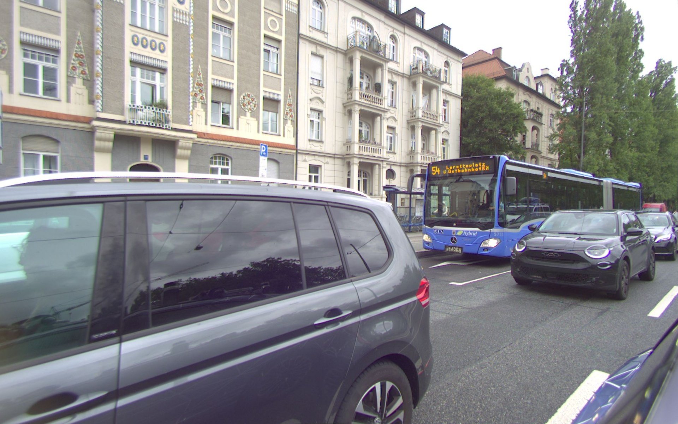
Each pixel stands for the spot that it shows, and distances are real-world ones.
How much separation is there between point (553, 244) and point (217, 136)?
1796 cm

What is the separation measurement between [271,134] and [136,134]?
7760 mm

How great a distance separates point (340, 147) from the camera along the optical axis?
26.1 m

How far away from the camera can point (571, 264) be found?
19.5 ft

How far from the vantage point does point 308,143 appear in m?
24.4

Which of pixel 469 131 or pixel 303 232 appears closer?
pixel 303 232

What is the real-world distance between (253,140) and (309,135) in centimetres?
433

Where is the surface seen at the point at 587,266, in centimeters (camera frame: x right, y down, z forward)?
(418, 92, 579)

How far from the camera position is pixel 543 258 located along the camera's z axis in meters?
6.14

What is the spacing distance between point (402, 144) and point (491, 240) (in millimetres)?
22378

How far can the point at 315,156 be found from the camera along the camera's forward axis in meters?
24.7

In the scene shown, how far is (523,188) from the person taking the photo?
993 cm

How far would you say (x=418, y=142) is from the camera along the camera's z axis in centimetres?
3037

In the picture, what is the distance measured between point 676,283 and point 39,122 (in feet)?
71.0

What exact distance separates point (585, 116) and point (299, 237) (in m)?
44.6

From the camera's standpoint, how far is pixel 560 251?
6.05m

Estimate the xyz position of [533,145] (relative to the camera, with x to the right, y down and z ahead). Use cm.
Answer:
(2587, -783, 4568)

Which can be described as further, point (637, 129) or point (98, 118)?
point (637, 129)

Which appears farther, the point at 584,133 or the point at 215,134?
the point at 584,133

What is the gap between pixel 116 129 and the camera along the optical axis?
1624cm

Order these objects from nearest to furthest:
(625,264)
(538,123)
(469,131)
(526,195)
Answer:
(625,264)
(526,195)
(469,131)
(538,123)

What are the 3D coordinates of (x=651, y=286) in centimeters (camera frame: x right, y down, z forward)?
(616, 146, 681)

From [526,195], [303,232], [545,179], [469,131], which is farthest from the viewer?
[469,131]
